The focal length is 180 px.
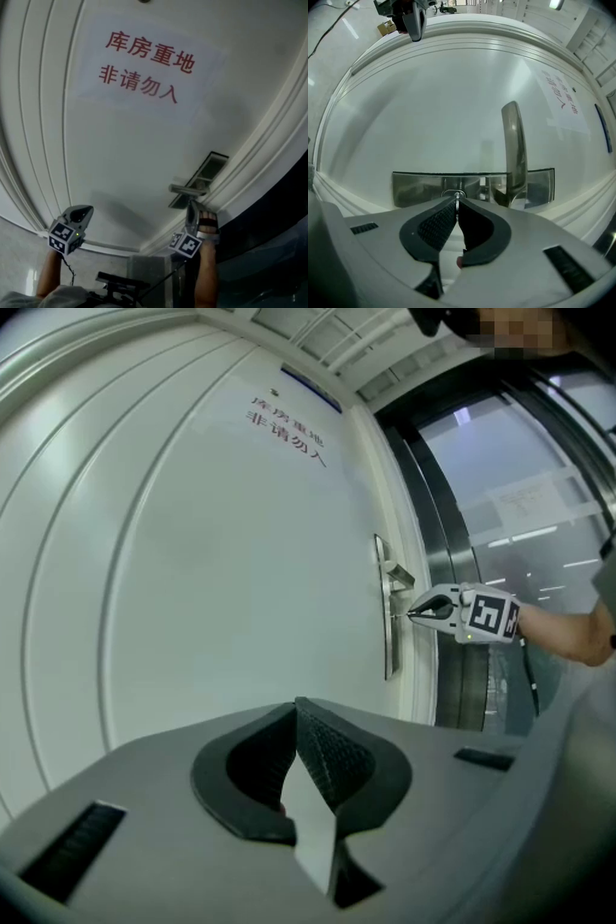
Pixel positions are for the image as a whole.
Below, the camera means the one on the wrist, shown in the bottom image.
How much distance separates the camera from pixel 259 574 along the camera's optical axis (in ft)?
0.640

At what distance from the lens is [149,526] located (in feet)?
0.395

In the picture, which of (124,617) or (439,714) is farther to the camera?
(439,714)

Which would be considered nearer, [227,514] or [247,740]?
[247,740]

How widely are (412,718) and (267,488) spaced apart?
0.561 metres

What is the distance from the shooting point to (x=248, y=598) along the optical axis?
18.3cm

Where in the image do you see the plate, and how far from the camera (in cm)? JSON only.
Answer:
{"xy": [390, 639], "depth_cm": 38.3}

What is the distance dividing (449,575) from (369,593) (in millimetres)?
566

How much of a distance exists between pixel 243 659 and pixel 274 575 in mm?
102

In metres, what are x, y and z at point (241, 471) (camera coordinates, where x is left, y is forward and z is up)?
(0.084, 0.190, 0.189)

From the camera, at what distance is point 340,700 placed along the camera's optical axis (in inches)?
10.32

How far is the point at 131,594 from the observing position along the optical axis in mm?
110

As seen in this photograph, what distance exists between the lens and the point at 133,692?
0.102 metres

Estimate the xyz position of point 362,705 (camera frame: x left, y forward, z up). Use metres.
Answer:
(-0.099, 0.299, -0.158)

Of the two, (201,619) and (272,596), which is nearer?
(201,619)

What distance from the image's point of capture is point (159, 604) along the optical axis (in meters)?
0.125

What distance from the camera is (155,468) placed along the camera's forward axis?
0.392ft

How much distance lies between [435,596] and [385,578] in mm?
118
